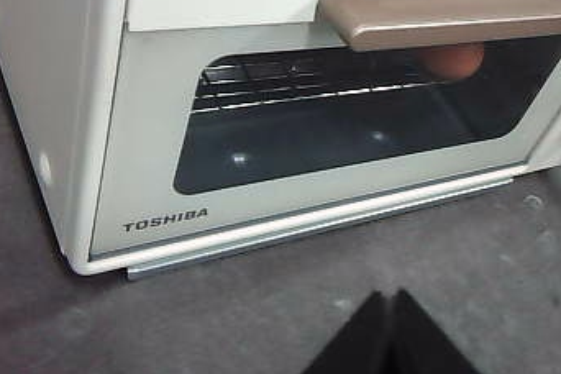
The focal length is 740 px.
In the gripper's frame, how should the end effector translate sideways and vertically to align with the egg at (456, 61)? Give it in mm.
right by 33 millimetres, then down by 30 millimetres
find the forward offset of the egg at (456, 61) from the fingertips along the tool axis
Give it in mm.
268 millimetres
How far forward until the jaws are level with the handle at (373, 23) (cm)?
17.7 centimetres
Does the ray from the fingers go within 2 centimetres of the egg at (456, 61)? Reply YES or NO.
NO
